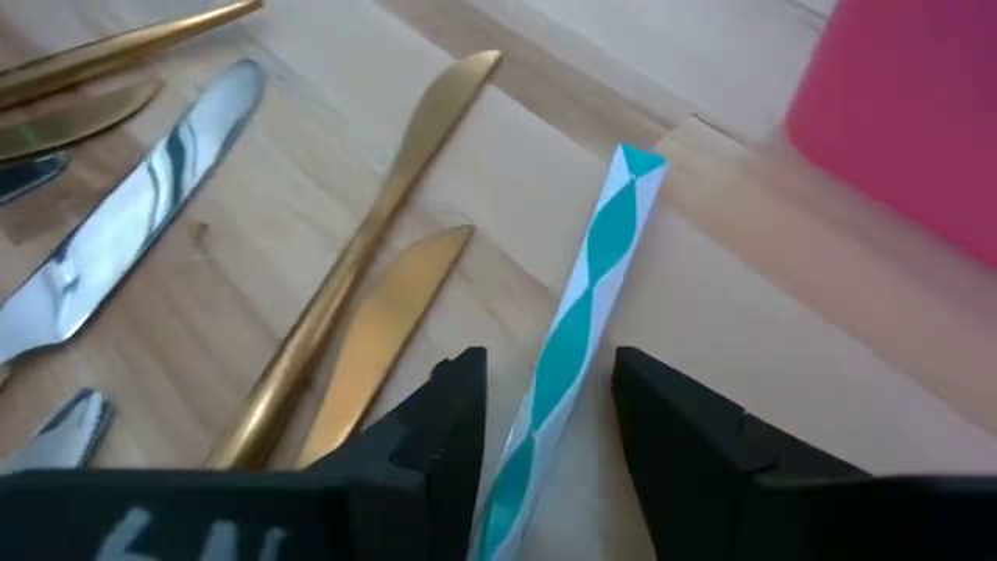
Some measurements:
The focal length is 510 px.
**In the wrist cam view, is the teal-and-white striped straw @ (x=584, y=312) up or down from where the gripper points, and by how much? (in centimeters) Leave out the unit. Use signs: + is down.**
-0.8

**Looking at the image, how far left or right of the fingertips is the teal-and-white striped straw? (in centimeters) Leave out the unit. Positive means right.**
0.8

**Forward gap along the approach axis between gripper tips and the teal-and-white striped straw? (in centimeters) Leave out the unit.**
1.3

